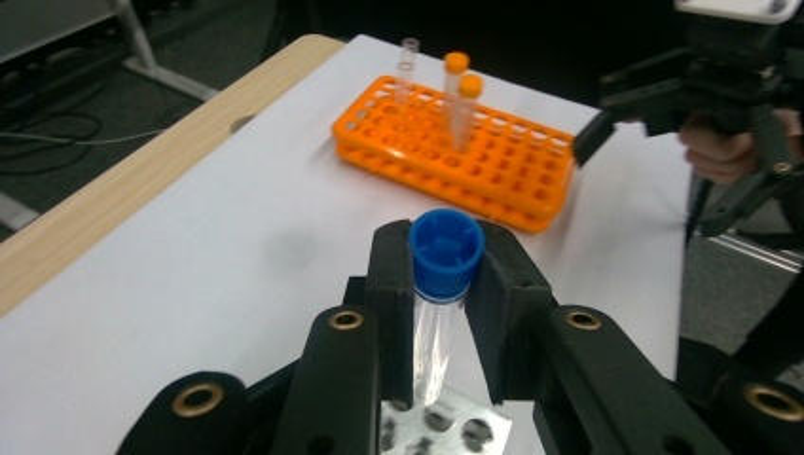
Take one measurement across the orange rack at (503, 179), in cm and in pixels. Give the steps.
Physical size ~ 24.0 cm
Edges: (342, 114), (565, 189)
Size in pixels = sqrt((565 - 342)**2 + (189 - 114)**2) = 235 px
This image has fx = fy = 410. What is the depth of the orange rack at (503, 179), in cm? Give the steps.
Depth = focal length * physical size / size in pixels = 410 * 24.0 / 235 = 41.9 cm
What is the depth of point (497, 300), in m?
0.080
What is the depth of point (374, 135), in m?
0.434
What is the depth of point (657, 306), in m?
0.371
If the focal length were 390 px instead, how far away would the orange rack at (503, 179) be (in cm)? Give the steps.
Depth = focal length * physical size / size in pixels = 390 * 24.0 / 235 = 39.8 cm
